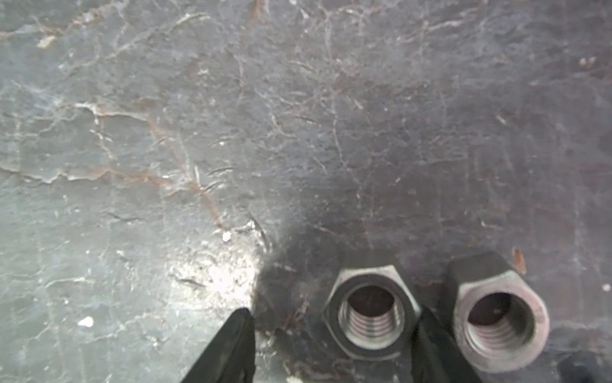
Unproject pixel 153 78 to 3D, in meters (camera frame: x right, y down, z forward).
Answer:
(-0.045, -0.032, 0.099)

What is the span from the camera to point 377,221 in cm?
9.6

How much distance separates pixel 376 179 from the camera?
0.09 metres

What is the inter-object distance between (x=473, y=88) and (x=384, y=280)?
0.178 feet

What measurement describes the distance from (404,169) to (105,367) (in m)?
0.12

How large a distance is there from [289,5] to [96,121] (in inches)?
2.70

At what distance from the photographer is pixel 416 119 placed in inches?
3.46

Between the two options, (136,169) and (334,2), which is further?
(136,169)

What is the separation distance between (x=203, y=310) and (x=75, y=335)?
0.05m

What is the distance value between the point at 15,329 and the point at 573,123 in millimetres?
187

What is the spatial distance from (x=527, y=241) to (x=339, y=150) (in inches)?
2.29

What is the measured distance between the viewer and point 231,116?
0.320 ft

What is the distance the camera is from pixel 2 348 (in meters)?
0.13

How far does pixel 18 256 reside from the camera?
0.398 ft

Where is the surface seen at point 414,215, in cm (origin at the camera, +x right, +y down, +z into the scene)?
(3.2, 0.6, 9.4)

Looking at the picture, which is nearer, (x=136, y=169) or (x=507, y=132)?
(x=507, y=132)

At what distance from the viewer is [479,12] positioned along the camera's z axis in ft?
0.26

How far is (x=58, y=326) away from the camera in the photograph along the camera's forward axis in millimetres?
124

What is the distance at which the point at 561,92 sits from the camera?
0.08 metres

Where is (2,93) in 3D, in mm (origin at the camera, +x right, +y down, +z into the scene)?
(-96, -30, 110)

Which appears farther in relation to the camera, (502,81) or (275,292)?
(275,292)
